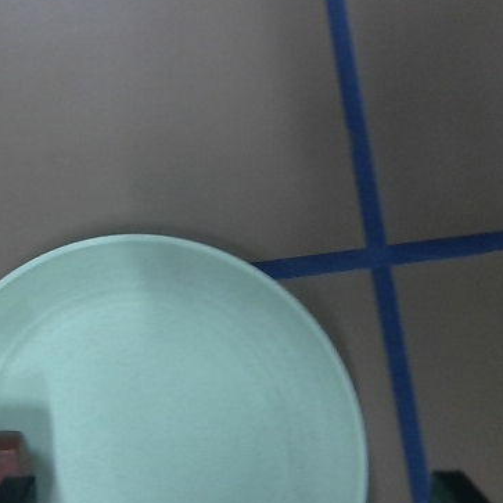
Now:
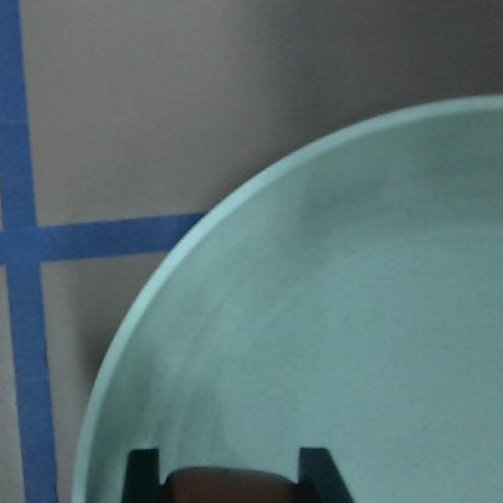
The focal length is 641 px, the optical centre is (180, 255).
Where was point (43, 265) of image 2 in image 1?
out of view
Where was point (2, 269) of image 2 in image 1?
out of view
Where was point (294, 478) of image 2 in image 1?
[45, 444]
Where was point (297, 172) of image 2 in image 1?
[26, 275]
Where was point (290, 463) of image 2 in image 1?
[43, 435]
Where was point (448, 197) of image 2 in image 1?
[118, 283]
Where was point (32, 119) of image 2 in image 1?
out of view
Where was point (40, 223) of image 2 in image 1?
out of view
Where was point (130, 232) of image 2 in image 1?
out of view
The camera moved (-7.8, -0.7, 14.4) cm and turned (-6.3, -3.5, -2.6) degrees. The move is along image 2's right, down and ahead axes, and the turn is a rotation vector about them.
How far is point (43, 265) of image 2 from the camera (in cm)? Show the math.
Match in image 1: out of view, so can't triangulate
Depth by eye ≈ 17.8 cm
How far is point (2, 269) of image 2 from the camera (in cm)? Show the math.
Match in image 1: out of view, so can't triangulate
Depth by eye ≈ 17.9 cm
